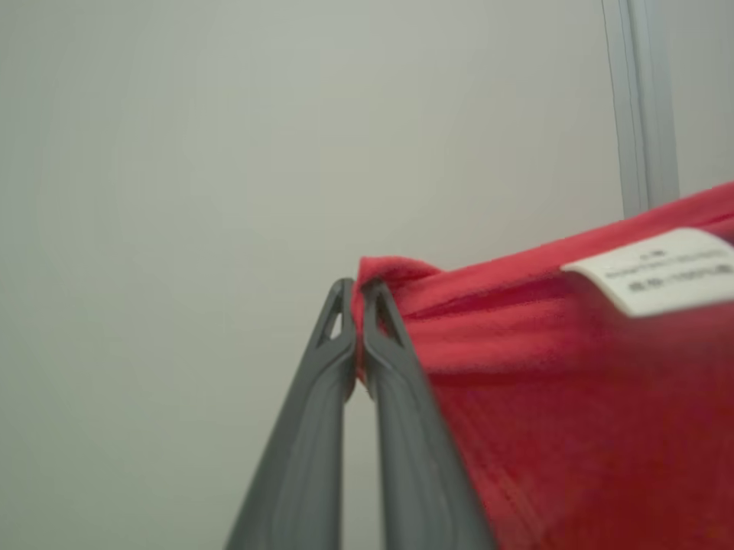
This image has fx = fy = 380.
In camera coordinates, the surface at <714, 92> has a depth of 40 cm.
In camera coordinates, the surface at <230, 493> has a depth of 47 cm.
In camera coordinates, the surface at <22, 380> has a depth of 49 cm.
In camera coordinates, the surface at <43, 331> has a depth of 48 cm.
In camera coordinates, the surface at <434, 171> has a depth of 43 cm.
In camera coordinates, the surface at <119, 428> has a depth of 48 cm.
